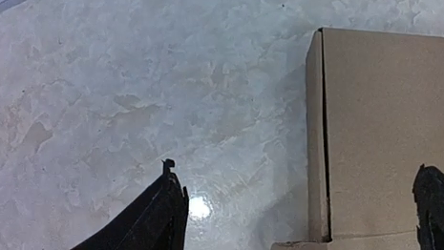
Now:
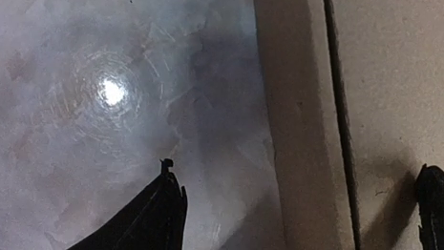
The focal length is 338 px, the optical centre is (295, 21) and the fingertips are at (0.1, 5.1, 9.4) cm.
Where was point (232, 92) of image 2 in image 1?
[294, 141]
